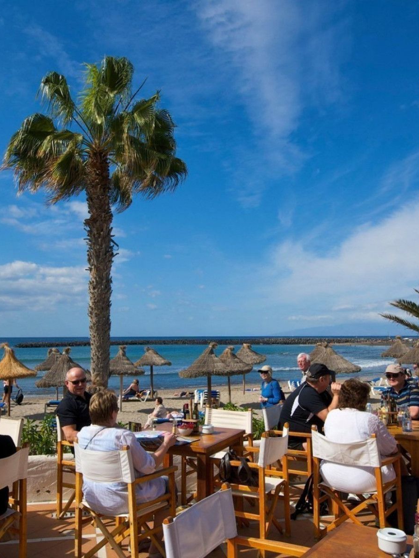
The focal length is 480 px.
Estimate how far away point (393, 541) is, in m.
1.828
